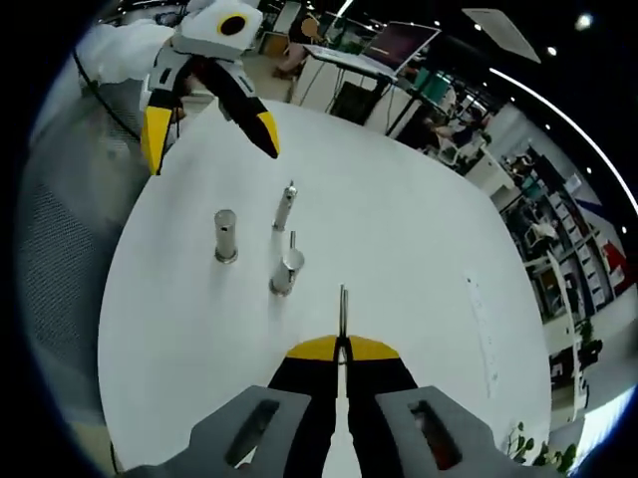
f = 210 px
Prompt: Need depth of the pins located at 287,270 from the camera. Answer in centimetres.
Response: 17.0cm.

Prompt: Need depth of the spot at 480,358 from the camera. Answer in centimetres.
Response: 27.4cm.

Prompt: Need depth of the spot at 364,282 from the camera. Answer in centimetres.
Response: 26.8cm.

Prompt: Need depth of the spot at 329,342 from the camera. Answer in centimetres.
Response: 10.3cm.

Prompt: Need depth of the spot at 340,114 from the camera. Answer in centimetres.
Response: 195.6cm.

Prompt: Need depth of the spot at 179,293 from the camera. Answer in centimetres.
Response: 16.9cm.

